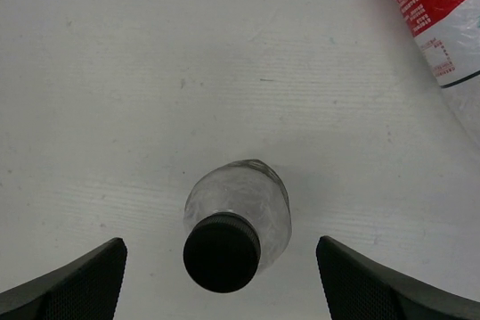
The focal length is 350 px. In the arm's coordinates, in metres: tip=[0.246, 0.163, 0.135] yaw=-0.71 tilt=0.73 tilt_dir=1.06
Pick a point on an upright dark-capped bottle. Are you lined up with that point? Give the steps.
Upright dark-capped bottle: at (237, 217)
Where the gripper would land if it went straight down: (221, 239)
Error right in the image ≈ 0.007 m
Error up in the image ≈ 0.009 m
Image right, in the arm's axes = (cos(yaw), sin(yaw)) = (cos(-0.71), sin(-0.71)) = (0.758, -0.652)
Image up, in the arm's axes = (-sin(yaw), cos(yaw)) = (0.652, 0.758)
Move = error right * image right + error up * image up = 0.007 * (0.758, -0.652) + 0.009 * (0.652, 0.758) = (0.011, 0.002) m
Target = tip + move = (0.246, 0.163) + (0.011, 0.002) = (0.257, 0.165) m
Length of the move = sqrt(0.011^2 + 0.002^2) = 0.011 m
Lined up (within 0.02 m)? 0.011 < 0.02, so yes
